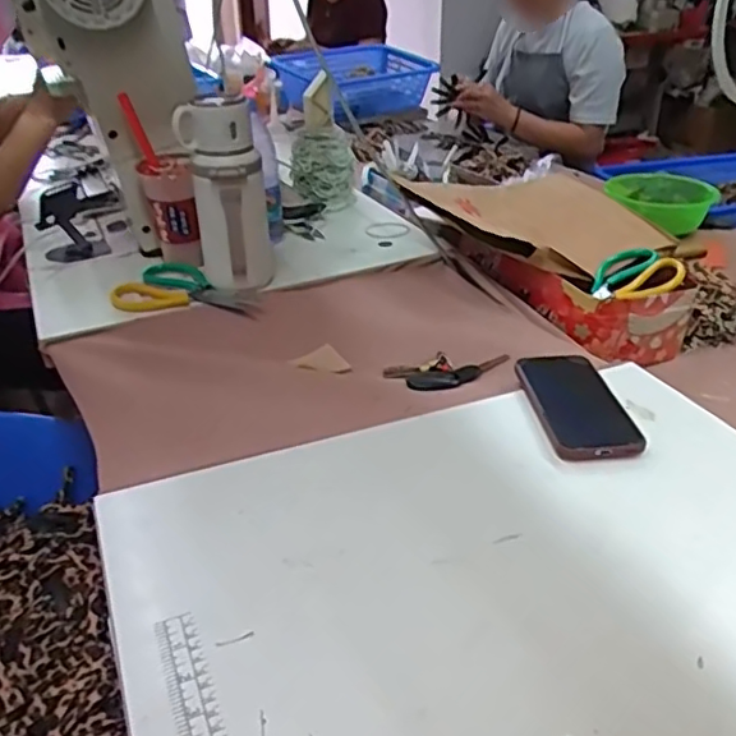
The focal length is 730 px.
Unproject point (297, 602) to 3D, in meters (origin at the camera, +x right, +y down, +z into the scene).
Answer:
(-0.046, 0.152, 0.476)

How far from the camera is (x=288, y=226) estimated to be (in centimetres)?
105.5

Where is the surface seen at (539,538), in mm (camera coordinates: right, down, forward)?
(127, 126, 541)

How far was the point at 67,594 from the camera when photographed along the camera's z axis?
81.5cm

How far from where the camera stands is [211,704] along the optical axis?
0.418 metres

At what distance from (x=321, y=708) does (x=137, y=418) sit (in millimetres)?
568

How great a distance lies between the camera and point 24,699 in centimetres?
73.6

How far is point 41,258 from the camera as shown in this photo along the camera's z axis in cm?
104.6

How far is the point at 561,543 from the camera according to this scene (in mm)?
538

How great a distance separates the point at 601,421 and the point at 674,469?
0.261 feet

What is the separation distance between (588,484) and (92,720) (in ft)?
1.755

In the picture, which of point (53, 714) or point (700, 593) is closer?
point (700, 593)

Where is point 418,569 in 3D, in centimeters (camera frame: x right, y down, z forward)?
(3.5, 13.8, 50.3)

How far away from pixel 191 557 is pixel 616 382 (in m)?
0.428

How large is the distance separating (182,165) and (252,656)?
69.8 cm

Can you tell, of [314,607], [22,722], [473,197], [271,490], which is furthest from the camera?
[473,197]

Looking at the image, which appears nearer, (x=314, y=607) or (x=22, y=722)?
(x=314, y=607)

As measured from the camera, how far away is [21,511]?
0.967m

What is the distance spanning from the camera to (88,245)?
1031mm

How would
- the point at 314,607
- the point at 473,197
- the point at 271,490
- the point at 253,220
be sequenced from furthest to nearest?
the point at 473,197 → the point at 253,220 → the point at 271,490 → the point at 314,607

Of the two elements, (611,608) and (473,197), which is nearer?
(611,608)

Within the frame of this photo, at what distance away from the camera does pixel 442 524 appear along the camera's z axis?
1.776ft

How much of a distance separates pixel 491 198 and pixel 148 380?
550mm
